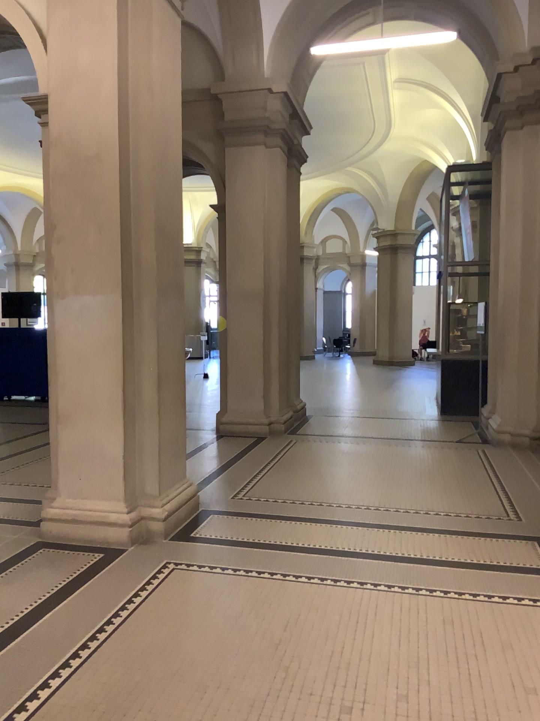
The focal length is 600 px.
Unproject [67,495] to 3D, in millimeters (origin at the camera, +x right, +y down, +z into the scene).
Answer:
(-1460, 1036, 4336)

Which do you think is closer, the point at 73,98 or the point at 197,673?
the point at 197,673

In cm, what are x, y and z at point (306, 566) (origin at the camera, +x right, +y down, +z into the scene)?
(24, 136, 382)

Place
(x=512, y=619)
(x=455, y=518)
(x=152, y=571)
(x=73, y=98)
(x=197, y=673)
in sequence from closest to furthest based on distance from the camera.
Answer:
(x=197, y=673), (x=512, y=619), (x=152, y=571), (x=73, y=98), (x=455, y=518)

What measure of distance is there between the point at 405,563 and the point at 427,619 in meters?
0.74

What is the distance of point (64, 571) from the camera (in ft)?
12.3

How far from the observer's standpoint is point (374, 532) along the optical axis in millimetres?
4426

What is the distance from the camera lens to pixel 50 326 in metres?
4.32

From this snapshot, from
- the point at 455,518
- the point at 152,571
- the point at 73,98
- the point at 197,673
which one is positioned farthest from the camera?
the point at 455,518

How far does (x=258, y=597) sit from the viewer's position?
3400 millimetres

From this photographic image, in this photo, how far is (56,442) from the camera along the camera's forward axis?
4363 mm

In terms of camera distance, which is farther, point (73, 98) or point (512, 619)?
point (73, 98)

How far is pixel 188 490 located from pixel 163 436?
54cm

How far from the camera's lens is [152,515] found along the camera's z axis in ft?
14.1

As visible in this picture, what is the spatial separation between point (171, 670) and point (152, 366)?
2.16m

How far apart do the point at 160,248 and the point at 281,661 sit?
278cm

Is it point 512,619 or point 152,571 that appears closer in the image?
point 512,619

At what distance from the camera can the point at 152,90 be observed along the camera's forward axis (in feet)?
13.9

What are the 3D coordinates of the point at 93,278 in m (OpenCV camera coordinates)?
(-1.24, -0.52, 4.22)

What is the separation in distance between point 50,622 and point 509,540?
121 inches

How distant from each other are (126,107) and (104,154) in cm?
39

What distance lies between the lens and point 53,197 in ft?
13.9

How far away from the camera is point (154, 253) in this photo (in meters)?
4.27
